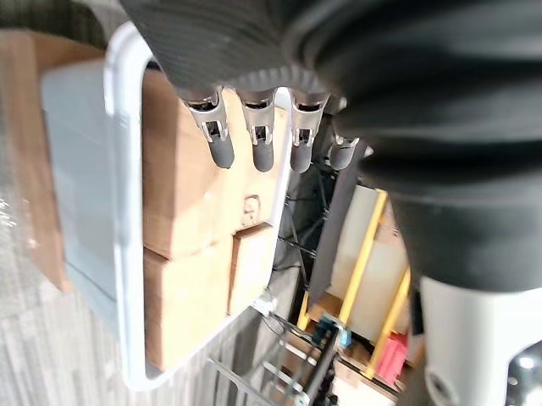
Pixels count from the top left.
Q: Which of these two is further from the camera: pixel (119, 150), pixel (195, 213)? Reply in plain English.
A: Seen from the camera, of pixel (119, 150) and pixel (195, 213) the further one is pixel (195, 213).
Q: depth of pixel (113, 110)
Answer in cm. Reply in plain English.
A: Seen from the camera, pixel (113, 110) lies at a depth of 27.4 cm.
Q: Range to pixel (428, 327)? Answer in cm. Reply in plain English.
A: Along the camera's viewing axis, pixel (428, 327) is 6.6 cm out.
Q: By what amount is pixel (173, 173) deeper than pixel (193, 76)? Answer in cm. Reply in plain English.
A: The depth gap between pixel (193, 76) and the farther pixel (173, 173) is 24.4 cm.
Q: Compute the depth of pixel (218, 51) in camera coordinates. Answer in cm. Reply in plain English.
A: The image puts pixel (218, 51) at a depth of 7.3 cm.
